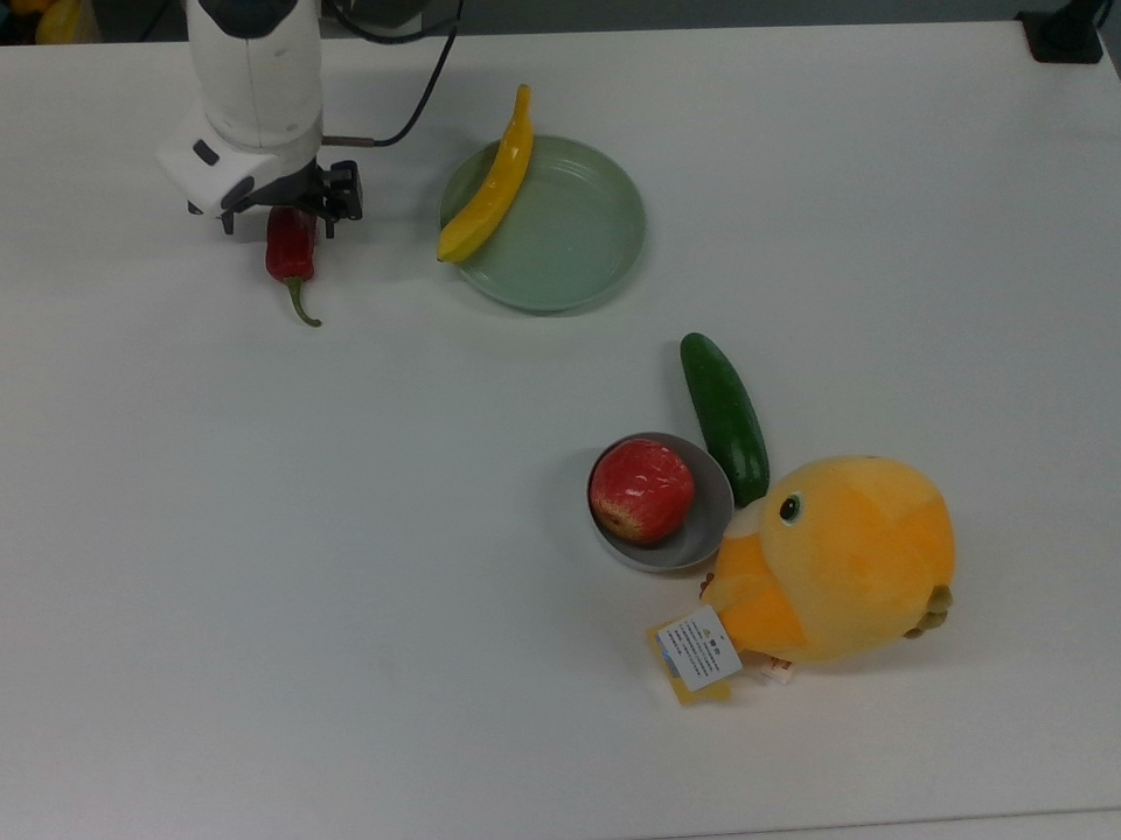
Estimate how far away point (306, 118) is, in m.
0.75
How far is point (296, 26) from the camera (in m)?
0.66
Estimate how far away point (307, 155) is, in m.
0.80
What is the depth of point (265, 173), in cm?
78.1
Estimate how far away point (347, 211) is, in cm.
92.2
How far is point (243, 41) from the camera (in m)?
0.65
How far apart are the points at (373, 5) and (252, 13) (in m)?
0.12
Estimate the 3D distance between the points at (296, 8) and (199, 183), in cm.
16.7
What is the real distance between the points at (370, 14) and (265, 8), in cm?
12.1
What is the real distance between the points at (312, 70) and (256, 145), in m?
0.08
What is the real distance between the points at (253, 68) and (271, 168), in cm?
11.6
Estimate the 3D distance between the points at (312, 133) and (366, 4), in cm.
10.0
